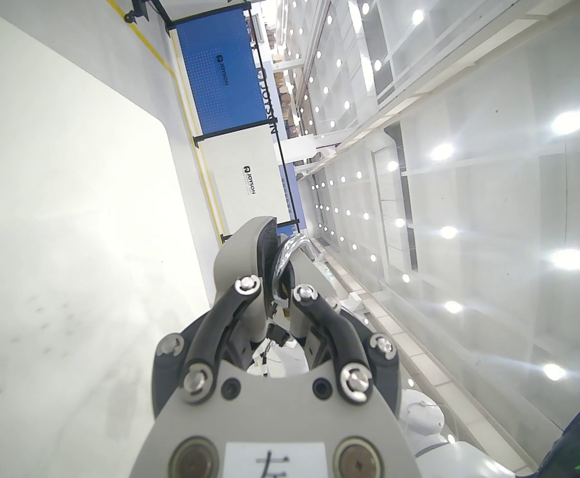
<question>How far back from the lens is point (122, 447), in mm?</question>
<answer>262 mm</answer>
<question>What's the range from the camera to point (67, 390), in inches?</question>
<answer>8.3 in</answer>
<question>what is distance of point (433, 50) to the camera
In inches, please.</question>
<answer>224.2 in</answer>
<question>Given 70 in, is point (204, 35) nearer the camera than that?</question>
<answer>No</answer>
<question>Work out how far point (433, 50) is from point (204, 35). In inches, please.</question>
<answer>266.2 in</answer>
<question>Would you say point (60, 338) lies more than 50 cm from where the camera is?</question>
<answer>No</answer>
